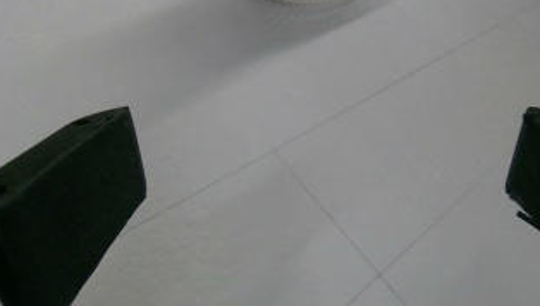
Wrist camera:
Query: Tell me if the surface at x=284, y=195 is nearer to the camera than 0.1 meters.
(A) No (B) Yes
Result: (A)
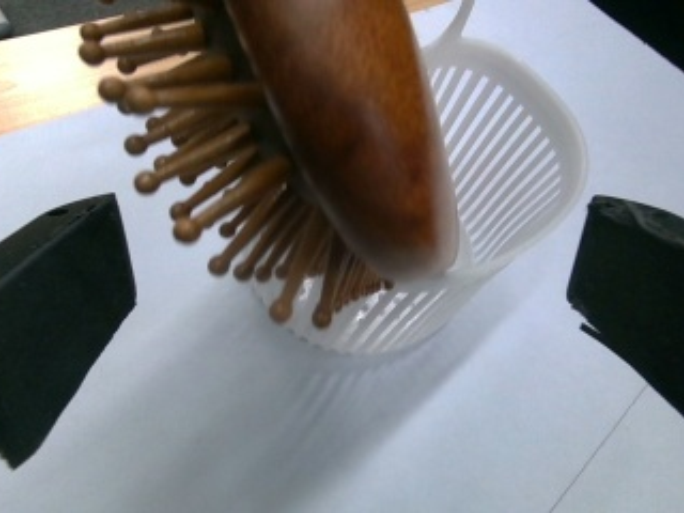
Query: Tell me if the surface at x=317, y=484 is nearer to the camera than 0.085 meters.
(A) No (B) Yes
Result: (A)
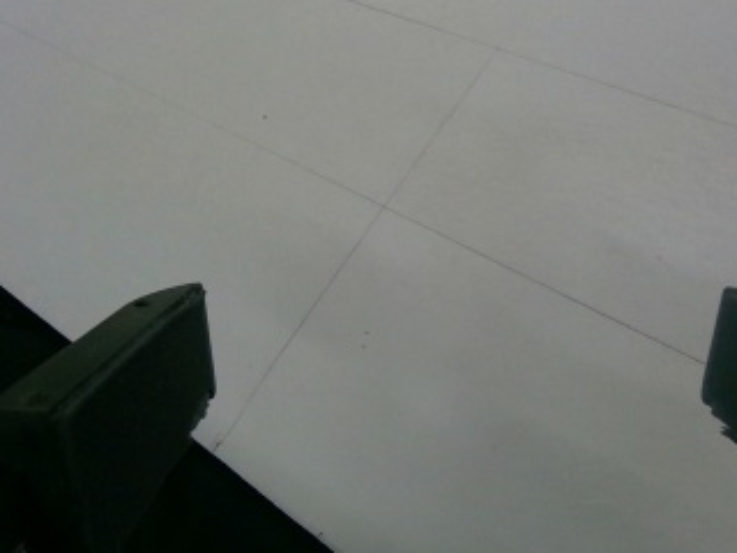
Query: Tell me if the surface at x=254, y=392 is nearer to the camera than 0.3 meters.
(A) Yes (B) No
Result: (A)
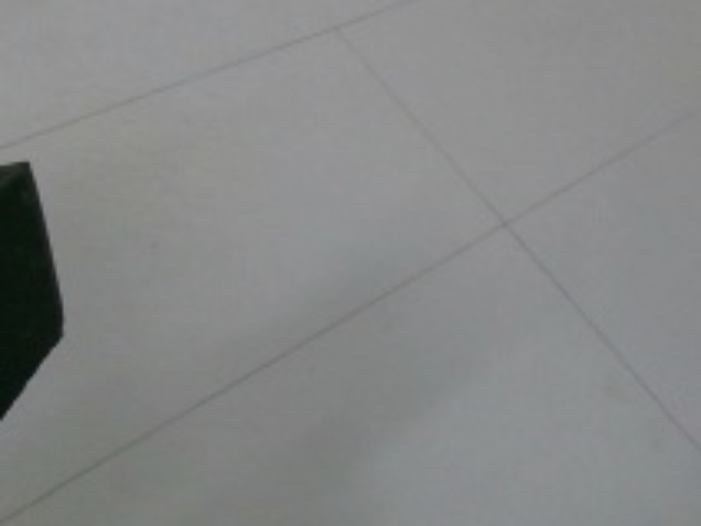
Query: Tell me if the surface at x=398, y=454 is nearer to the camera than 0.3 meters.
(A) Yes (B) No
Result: (A)
